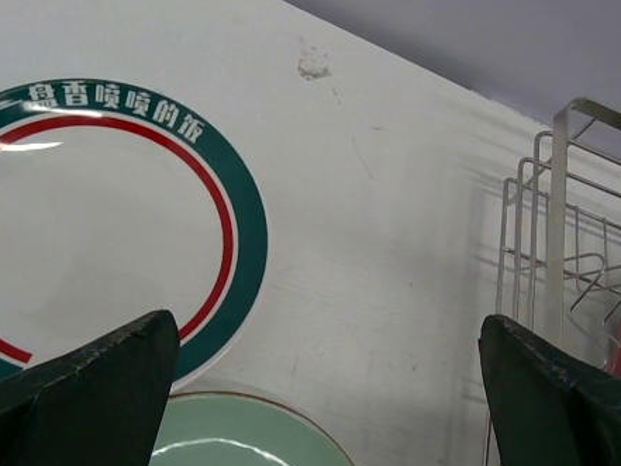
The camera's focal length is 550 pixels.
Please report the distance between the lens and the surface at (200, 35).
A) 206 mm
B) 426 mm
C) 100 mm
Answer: B
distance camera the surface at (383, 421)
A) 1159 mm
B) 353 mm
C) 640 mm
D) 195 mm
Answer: B
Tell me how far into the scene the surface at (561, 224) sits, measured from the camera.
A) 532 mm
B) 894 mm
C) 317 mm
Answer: C
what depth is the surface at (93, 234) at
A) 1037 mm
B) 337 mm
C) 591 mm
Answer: B
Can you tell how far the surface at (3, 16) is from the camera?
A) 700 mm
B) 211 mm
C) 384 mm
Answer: C
